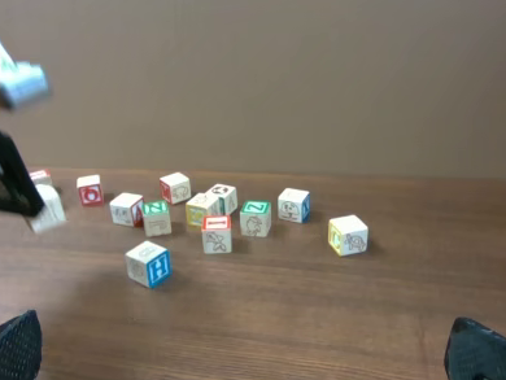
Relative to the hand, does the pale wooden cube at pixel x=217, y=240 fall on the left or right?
Left.
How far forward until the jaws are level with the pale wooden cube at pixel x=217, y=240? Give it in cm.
About 31.3 centimetres.
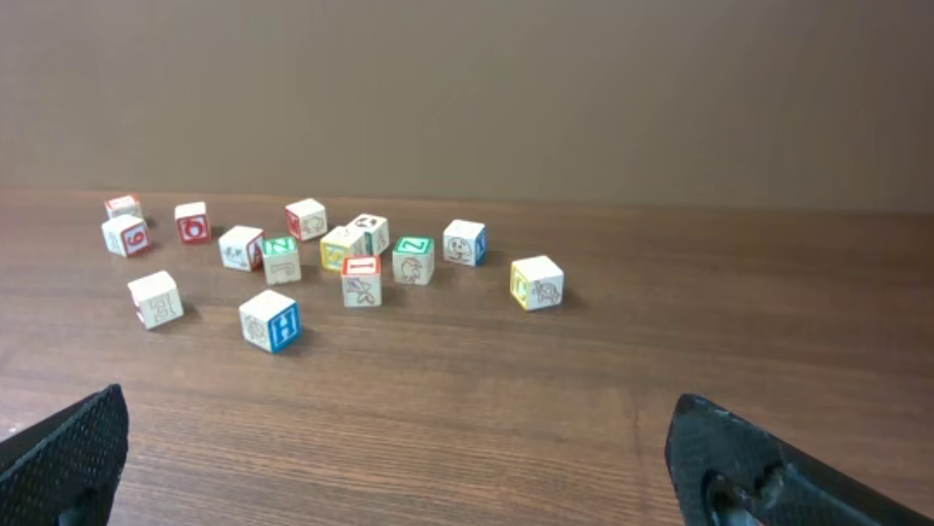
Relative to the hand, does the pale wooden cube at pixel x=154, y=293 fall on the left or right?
Left.
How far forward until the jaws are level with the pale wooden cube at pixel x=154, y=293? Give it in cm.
About 29.9 centimetres.
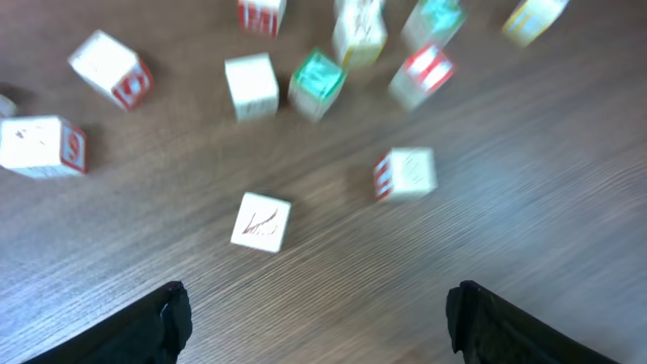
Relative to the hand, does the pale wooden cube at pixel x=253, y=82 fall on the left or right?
Left.
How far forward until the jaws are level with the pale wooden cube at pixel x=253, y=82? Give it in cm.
About 16.0 centimetres.
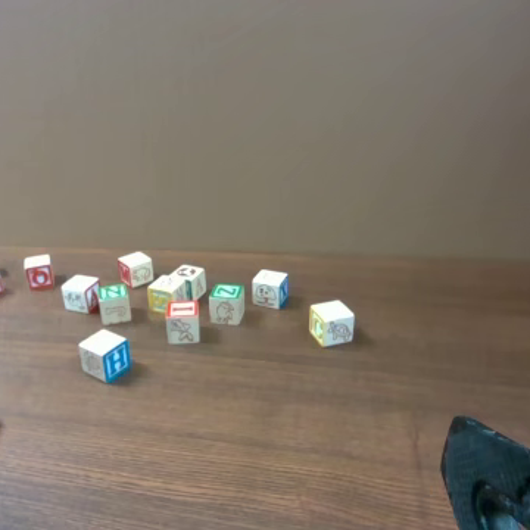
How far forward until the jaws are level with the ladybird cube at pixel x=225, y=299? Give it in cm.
About 34.5 centimetres.
